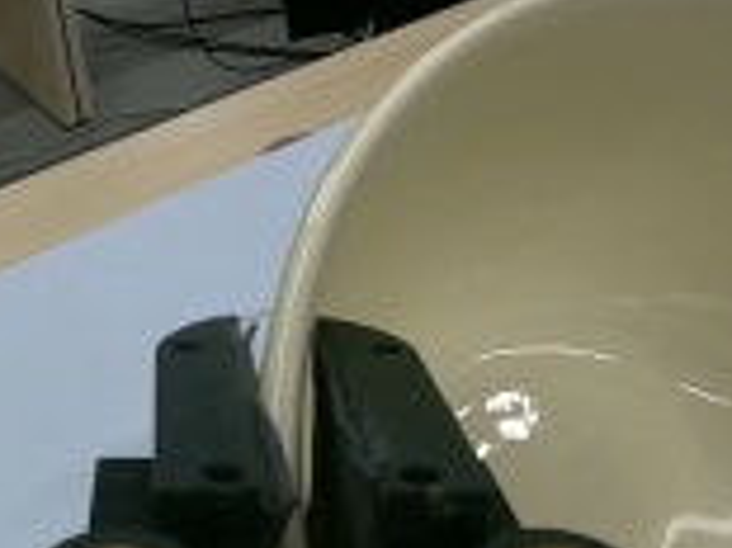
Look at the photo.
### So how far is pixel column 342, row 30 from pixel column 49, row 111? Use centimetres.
approximately 57.7 centimeters

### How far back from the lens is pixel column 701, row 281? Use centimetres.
approximately 13.7 centimeters

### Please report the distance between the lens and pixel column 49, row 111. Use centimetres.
approximately 190.0 centimeters

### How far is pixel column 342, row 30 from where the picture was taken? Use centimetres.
approximately 178.1 centimeters

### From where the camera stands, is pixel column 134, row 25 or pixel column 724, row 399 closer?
pixel column 724, row 399

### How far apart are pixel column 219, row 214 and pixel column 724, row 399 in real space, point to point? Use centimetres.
approximately 35.0 centimeters

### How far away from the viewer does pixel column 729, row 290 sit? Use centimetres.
approximately 13.7 centimeters

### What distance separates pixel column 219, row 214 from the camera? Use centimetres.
approximately 46.9 centimeters

